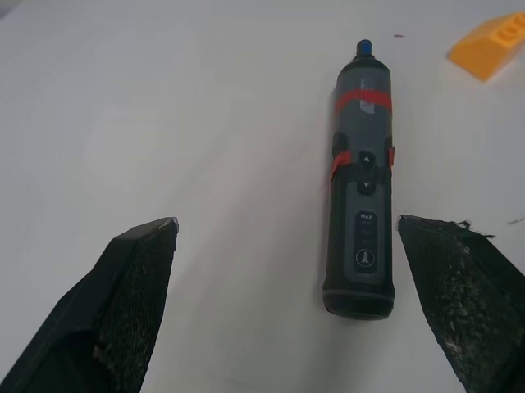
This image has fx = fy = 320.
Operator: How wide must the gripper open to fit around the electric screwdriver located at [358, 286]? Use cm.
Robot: 3 cm
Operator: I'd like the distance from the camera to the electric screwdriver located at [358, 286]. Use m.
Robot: 0.14 m
